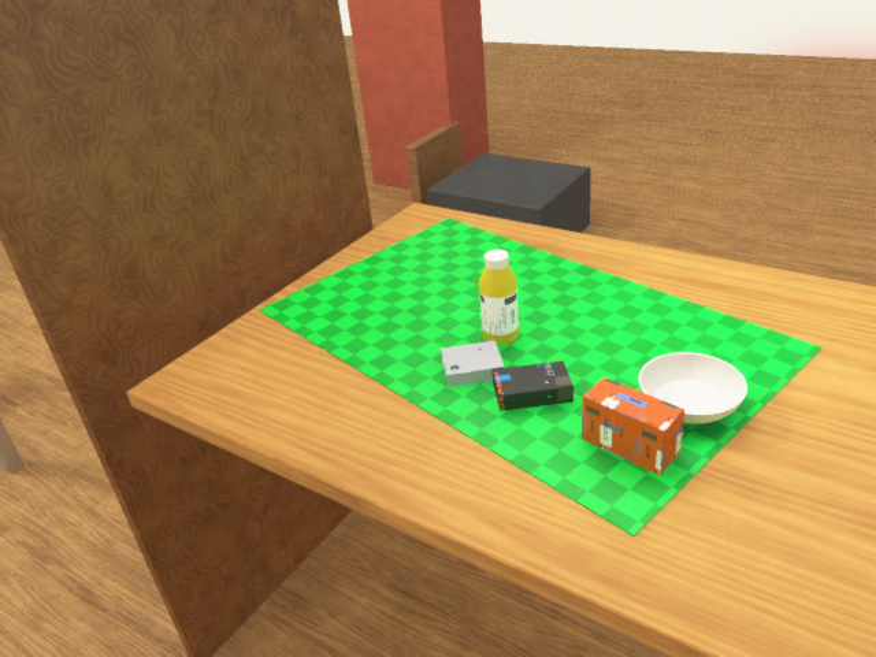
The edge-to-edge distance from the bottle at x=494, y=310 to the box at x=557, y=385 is 8 centimetres.
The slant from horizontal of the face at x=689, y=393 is 0°.
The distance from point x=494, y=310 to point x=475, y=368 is 9 centimetres.
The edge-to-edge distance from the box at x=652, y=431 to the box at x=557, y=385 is 4 centimetres.
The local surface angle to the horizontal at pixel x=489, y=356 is 0°.
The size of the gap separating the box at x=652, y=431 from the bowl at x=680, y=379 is 2 centimetres.
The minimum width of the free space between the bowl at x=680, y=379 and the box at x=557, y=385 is 7 centimetres.
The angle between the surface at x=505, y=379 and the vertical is 90°.
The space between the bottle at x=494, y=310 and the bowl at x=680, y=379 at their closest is 19 centimetres.
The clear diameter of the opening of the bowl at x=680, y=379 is 11 centimetres.
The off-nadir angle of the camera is 58°.
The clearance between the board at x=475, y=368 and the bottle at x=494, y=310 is 2 centimetres.
